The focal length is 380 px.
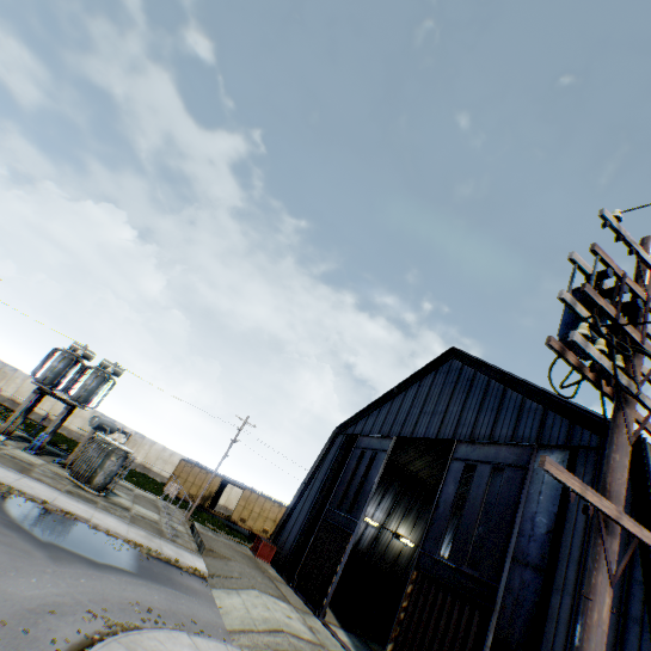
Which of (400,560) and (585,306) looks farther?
(400,560)

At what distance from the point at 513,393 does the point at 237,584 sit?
55.4ft

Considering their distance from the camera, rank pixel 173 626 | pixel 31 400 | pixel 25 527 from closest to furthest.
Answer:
pixel 173 626
pixel 25 527
pixel 31 400

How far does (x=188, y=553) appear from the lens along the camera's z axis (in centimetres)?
2151

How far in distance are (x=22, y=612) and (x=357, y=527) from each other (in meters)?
16.1

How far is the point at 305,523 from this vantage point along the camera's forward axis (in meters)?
27.3

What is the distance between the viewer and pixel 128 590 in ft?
45.0

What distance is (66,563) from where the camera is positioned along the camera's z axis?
528 inches

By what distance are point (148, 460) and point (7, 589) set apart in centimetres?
3834

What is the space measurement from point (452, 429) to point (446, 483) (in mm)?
3160

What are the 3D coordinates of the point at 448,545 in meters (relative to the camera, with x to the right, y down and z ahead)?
(11.69, 20.75, 34.89)

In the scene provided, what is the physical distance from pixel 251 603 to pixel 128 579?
583 cm

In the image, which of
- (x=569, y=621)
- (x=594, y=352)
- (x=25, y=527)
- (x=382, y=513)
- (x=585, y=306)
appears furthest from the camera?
(x=382, y=513)

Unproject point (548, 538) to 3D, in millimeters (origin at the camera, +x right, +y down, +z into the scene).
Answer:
(7806, 7425, 12715)

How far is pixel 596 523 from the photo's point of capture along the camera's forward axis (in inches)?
141

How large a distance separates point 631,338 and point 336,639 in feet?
66.2

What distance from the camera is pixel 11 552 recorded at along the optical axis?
12.3 metres

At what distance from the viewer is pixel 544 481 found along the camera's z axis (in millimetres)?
14070

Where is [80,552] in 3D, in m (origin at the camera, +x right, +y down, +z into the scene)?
(-9.23, 8.67, 14.89)

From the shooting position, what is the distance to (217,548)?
23814mm

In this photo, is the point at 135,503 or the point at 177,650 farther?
the point at 135,503

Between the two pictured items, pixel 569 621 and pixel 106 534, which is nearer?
pixel 569 621

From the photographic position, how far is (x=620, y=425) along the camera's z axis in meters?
3.96
